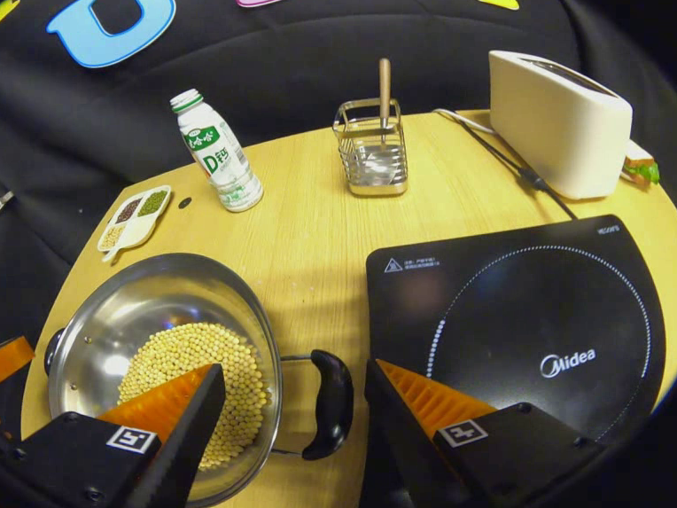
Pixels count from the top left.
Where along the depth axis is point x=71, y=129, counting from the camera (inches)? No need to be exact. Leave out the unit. 15
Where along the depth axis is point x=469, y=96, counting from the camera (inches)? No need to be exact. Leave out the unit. 21
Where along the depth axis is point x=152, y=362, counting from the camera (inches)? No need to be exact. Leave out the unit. 8
